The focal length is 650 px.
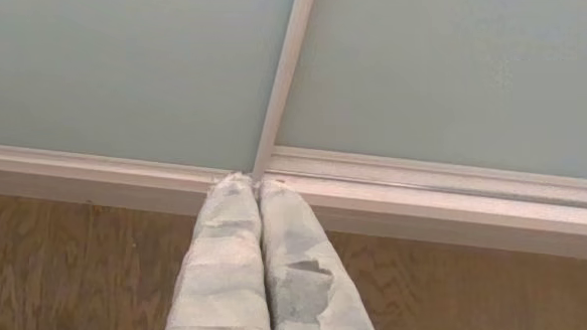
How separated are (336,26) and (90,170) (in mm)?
359

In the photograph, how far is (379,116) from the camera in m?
0.66

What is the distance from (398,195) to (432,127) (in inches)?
5.31

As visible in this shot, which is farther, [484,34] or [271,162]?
[271,162]

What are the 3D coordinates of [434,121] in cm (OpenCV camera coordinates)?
(13.4, -4.1, 66.6)

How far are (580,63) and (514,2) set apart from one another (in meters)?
0.10

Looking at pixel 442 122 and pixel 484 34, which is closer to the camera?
pixel 484 34

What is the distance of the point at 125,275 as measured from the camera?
76.0cm

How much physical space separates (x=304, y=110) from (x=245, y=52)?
99 millimetres

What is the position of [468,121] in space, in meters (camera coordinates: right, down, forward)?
(0.167, -0.040, 0.667)

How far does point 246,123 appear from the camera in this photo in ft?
2.20

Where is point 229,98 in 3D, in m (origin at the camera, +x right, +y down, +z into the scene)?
(-0.064, -0.064, 0.636)

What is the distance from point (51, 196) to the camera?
0.79 m

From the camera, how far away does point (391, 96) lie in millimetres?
632

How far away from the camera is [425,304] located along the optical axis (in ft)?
2.70

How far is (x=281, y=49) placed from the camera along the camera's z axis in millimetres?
576

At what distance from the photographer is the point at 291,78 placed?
61.3 centimetres

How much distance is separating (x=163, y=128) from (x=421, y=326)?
398 mm

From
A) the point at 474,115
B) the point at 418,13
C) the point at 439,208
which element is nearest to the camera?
the point at 418,13

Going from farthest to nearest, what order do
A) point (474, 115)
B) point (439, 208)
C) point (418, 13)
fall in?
point (439, 208)
point (474, 115)
point (418, 13)

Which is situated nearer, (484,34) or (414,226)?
(484,34)

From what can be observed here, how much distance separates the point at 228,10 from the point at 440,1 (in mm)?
165

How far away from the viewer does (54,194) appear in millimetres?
786
